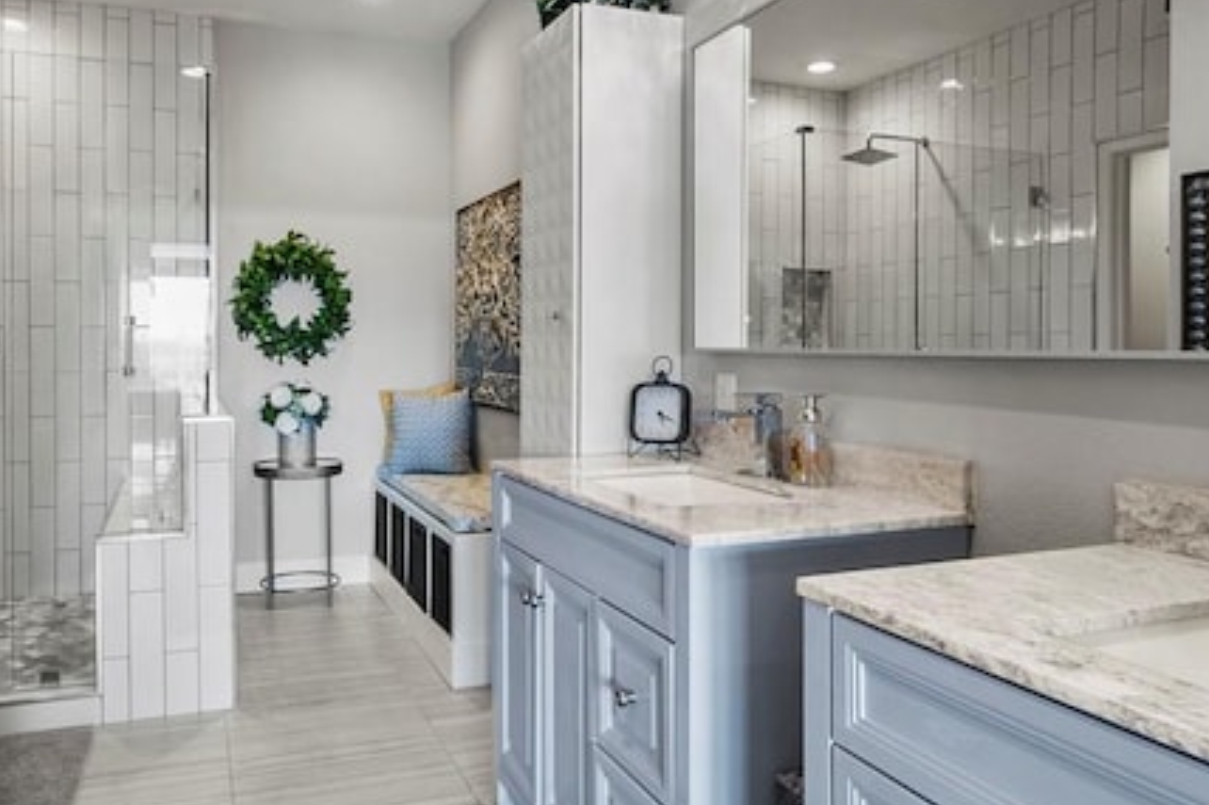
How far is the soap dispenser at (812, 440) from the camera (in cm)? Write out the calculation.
Edge pixels: (807, 394), (810, 486)
Actual span ≈ 20.3 cm
Span in the image = √((810 − 807)² + (486 − 394)²) = 92 px
Focal length ≈ 910 px
Depth = focal length × actual span ÷ span in the image = 910 × 20.3 ÷ 92 = 200.8 cm
